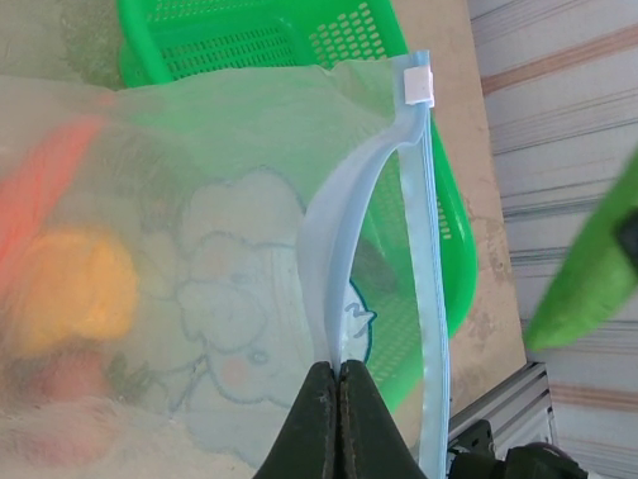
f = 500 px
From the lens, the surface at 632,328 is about 72 cm away.
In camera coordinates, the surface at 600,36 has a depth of 69 cm.
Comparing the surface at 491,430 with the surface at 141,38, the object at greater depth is the surface at 491,430.
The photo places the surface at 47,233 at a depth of 30 cm.
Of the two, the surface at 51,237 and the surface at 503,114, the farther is the surface at 503,114.
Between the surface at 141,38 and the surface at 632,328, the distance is 76 cm.
